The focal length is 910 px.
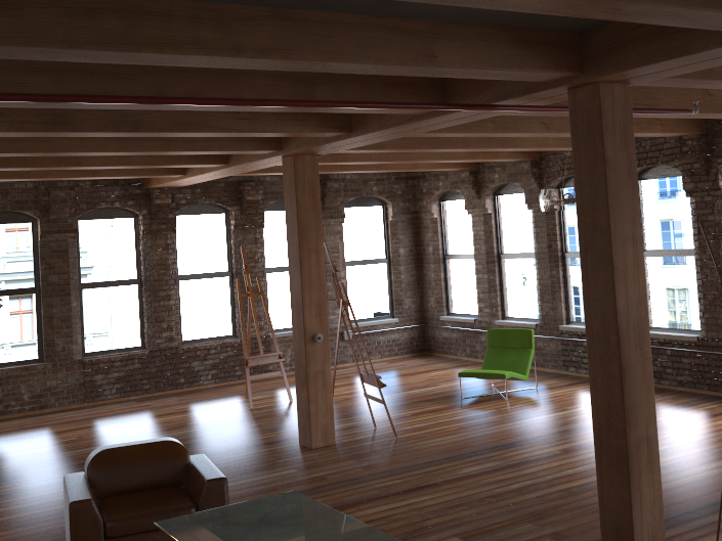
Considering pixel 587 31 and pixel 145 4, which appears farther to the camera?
pixel 587 31

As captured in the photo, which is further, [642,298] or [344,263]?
[344,263]

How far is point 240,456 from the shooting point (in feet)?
31.3

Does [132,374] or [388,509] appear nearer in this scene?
[388,509]

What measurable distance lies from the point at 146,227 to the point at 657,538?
9497 mm

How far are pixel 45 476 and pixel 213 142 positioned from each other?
3718 millimetres

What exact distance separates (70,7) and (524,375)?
895cm

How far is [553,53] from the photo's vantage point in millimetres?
5512

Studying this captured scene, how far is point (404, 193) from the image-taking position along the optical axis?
1594 cm

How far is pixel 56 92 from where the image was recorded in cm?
543

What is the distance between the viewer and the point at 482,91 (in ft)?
21.4

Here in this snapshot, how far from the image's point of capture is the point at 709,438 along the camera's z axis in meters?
8.94

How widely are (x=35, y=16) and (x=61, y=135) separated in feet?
10.6

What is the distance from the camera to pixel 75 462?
9779 mm

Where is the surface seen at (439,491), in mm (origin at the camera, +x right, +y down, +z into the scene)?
(665, 1850, 7811)

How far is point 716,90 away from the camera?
8513 mm

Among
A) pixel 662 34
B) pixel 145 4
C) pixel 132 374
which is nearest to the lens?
pixel 145 4

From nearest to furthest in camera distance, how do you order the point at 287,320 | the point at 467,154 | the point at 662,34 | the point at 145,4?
the point at 145,4, the point at 662,34, the point at 467,154, the point at 287,320

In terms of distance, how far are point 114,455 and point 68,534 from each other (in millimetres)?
633

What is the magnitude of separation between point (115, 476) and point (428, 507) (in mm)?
2429

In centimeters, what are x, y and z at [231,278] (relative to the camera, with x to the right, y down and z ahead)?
(-205, 12, 1450)

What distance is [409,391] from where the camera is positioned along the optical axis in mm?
12649

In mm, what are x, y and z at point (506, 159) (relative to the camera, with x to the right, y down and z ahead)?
(2079, -1593, 12845)
